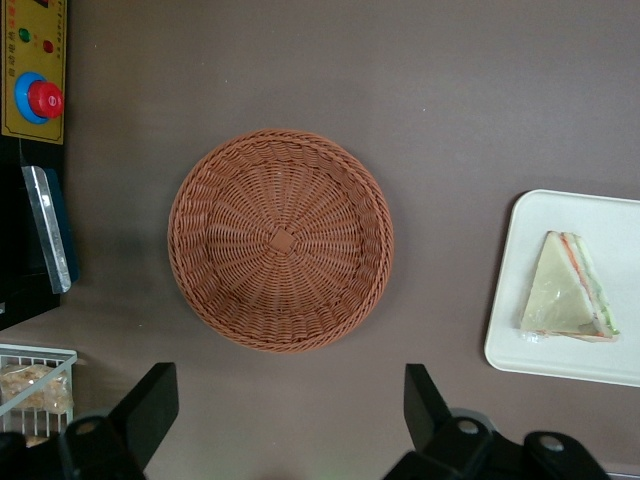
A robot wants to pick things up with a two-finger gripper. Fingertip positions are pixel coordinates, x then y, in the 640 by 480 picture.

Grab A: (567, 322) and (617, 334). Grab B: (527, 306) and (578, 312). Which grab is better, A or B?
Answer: A

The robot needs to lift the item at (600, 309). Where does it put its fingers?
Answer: [[584, 344], [602, 290]]

